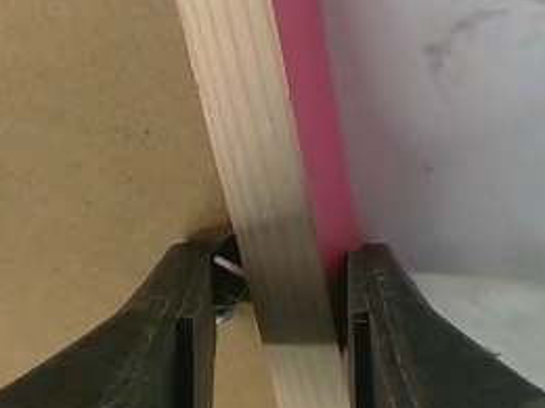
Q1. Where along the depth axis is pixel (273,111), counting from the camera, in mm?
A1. Approximately 128 millimetres.

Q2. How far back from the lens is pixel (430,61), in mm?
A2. Approximately 128 millimetres.

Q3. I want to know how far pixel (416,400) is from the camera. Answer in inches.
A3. Approximately 3.1 inches.

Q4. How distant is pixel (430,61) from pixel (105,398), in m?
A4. Approximately 0.074 metres.

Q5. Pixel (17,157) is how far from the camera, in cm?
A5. Approximately 16.2 centimetres.

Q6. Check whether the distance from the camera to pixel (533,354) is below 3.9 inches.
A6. No.

